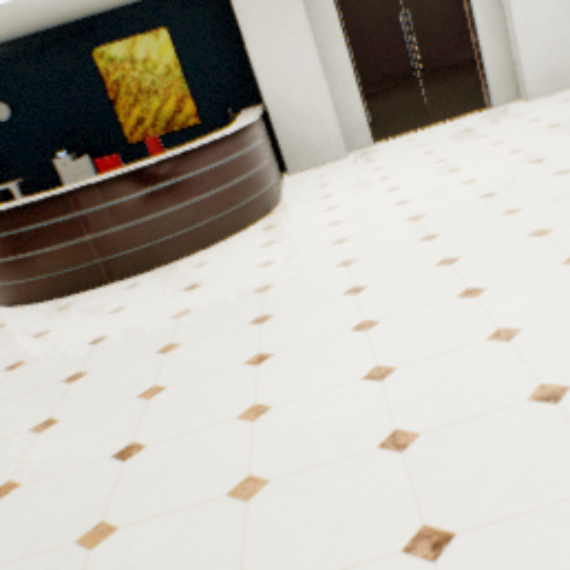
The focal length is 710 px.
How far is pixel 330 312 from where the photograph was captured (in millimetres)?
5170

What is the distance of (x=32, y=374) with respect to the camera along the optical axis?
6083 mm

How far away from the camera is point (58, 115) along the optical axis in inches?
457

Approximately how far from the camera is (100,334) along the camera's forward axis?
6.52 metres

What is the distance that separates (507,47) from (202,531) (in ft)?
33.4

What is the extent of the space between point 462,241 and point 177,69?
7.04 meters

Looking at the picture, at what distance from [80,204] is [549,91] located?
7383 millimetres

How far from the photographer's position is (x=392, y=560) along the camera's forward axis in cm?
257

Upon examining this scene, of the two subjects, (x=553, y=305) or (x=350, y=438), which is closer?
(x=350, y=438)

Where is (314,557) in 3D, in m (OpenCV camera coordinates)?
(0.13, 1.08, 2.73)

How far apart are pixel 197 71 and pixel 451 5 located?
4.10 m

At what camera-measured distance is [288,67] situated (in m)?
10.9

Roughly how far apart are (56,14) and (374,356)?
7.67m

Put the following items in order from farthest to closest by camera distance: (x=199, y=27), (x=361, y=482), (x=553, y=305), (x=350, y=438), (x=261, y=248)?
(x=199, y=27)
(x=261, y=248)
(x=553, y=305)
(x=350, y=438)
(x=361, y=482)

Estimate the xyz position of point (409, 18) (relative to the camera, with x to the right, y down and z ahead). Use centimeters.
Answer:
(202, -413, 1109)

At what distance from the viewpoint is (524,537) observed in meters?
2.42

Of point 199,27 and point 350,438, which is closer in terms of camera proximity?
point 350,438

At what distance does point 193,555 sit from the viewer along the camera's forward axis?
3.03 metres

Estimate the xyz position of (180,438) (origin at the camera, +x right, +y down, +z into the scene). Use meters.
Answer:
(-0.57, 0.88, 4.09)

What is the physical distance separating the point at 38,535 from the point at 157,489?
61 cm

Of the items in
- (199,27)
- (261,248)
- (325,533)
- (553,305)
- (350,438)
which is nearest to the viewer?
(325,533)

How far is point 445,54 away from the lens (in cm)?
1130

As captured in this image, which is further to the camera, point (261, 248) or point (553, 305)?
point (261, 248)
